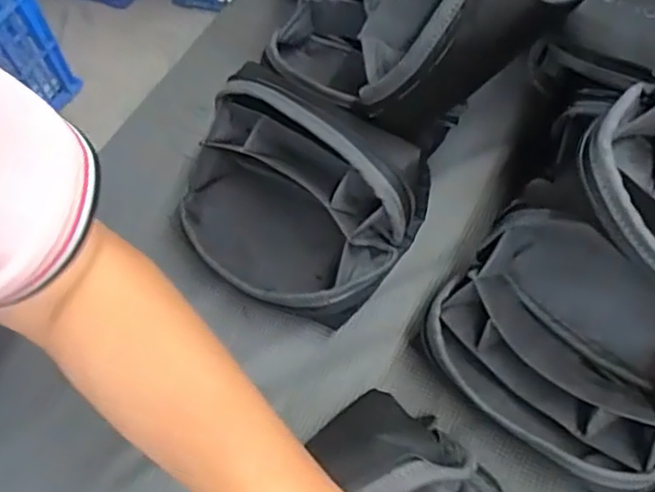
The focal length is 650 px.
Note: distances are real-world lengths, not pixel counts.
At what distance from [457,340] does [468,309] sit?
0.024m

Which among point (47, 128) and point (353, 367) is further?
point (353, 367)

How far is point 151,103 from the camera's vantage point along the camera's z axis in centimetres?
61.2

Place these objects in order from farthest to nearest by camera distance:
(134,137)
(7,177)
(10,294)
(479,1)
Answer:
1. (134,137)
2. (479,1)
3. (10,294)
4. (7,177)

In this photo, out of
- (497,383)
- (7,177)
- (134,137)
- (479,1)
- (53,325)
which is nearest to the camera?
(7,177)

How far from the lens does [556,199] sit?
1.265 ft

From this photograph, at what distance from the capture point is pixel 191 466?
28.1cm

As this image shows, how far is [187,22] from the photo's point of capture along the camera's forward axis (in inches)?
86.47

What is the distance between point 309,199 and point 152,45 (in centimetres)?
199.6

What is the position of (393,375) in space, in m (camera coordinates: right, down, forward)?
(0.048, 0.094, 0.471)

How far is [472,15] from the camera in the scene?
14.17 inches

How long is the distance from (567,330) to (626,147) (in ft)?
0.486

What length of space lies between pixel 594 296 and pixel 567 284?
0.060 ft

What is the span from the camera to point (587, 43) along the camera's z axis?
41.3cm

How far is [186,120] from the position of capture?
2.020ft

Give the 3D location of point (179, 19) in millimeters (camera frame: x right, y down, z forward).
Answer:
(-498, -764, 2201)

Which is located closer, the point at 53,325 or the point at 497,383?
the point at 53,325

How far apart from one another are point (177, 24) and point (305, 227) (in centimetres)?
191.6

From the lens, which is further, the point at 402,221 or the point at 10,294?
the point at 402,221

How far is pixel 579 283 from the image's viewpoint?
0.432m

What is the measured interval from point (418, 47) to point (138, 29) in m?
2.131

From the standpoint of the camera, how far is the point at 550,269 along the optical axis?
0.441 metres

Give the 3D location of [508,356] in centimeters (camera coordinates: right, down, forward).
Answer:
(11.6, 7.0, 41.7)
